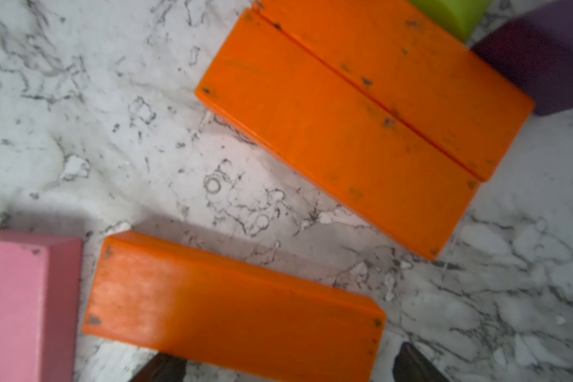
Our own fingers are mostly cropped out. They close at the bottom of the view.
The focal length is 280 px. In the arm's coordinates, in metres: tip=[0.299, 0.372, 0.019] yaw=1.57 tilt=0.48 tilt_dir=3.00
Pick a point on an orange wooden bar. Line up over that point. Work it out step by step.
Orange wooden bar: pixel (271, 90)
Where the gripper would land: (294, 365)
Offset right in the image ~ -0.009 m
Offset up in the image ~ 0.082 m
Image right, in the arm's axes = (cos(yaw), sin(yaw)) = (cos(1.57), sin(1.57)) = (0.001, 1.000)
Image up, in the arm's axes = (-sin(yaw), cos(yaw)) = (-1.000, 0.001)
Move = offset right * image right + offset up * image up = -0.009 * (0.001, 1.000) + 0.082 * (-1.000, 0.001) = (-0.082, -0.009) m
Target = tip + move = (0.299, 0.372) + (-0.082, -0.009) = (0.217, 0.363) m
Distance to move = sqrt((-0.082)**2 + (-0.009)**2) = 0.082 m
Lined up before the move (within 0.02 m)? 0.082 >= 0.02, so no
